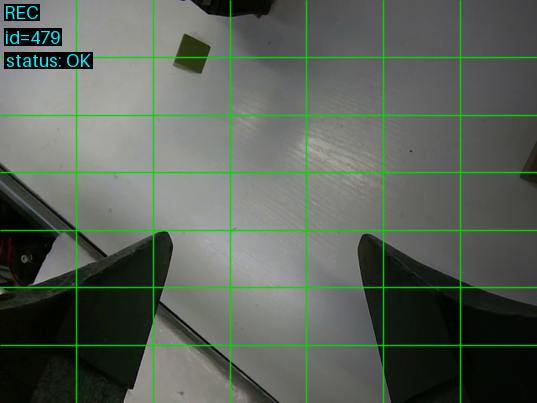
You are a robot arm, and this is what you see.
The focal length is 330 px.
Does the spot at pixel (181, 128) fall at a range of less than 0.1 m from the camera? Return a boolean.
False
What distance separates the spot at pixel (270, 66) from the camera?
0.308 m.
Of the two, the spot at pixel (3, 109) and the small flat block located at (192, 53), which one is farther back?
The spot at pixel (3, 109).
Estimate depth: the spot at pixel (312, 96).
0.292 m.
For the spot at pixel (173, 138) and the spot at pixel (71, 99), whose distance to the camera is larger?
The spot at pixel (71, 99).
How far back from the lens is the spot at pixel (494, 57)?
0.241 m.
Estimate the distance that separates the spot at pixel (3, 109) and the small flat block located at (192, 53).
0.323 m.
